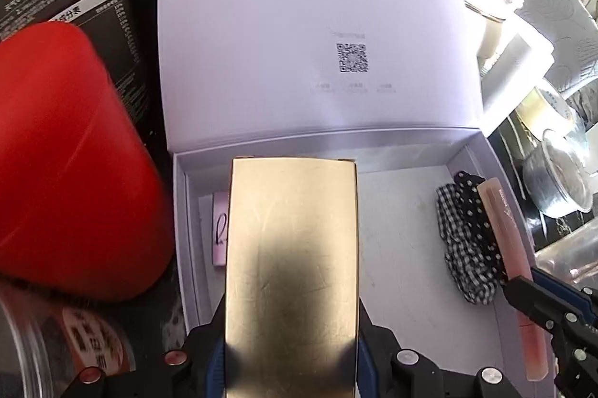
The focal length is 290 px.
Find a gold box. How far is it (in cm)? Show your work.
Position in the image: (292, 299)
Opposite edges: (225, 297), (359, 299)
Size in the image = sqrt((359 - 225)**2 + (299 - 297)**2) = 134 px
True size ~ 4.4 cm
Depth = focal length * true size / size in the image = 290 * 4.4 / 134 = 9.5 cm
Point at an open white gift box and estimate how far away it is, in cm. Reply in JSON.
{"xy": [405, 244], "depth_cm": 20.4}
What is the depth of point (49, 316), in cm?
9.6
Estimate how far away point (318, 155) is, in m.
0.184
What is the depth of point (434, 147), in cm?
19.9
